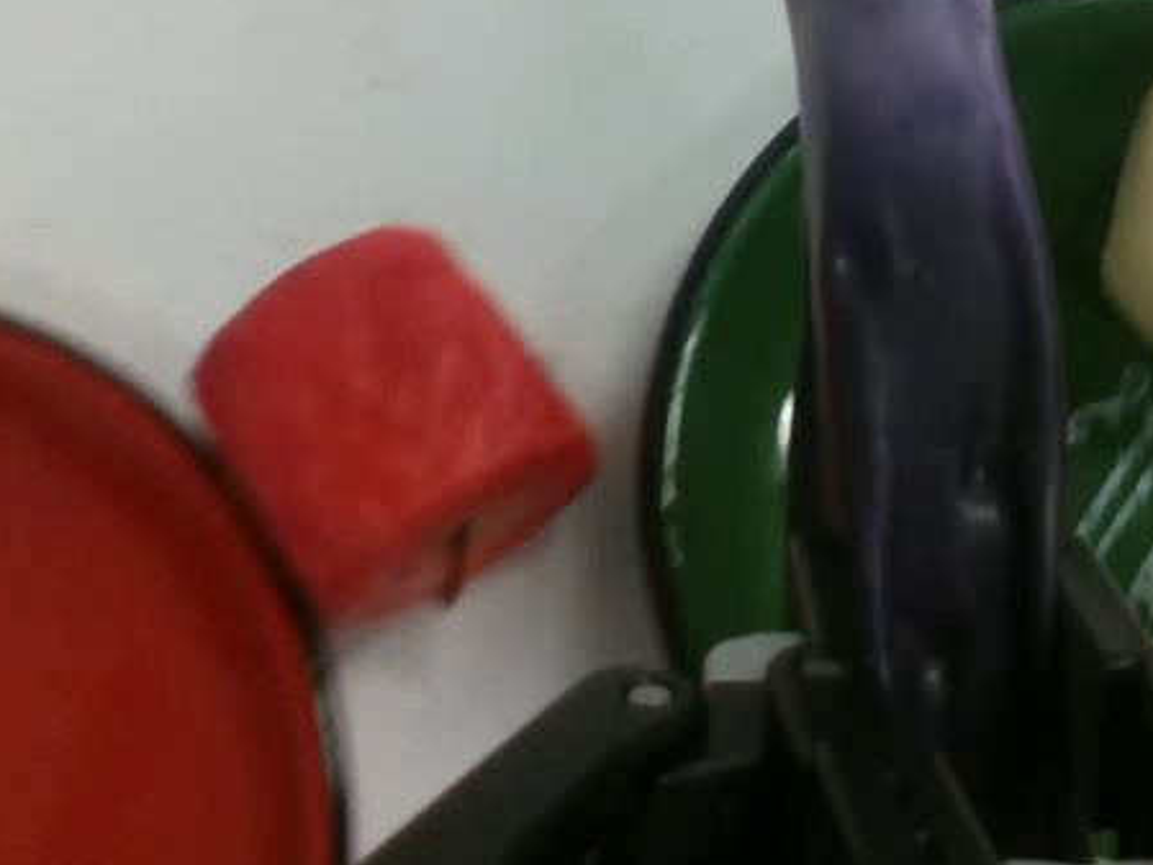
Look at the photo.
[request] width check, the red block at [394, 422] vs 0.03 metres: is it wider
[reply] yes
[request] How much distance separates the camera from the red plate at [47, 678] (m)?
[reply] about 0.325 metres
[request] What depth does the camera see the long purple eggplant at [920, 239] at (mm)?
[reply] about 157 millimetres
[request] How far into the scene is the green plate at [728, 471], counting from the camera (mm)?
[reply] about 308 millimetres
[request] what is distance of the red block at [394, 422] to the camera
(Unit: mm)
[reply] about 278 millimetres
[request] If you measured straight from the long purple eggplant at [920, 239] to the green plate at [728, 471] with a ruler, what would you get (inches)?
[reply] about 6.1 inches
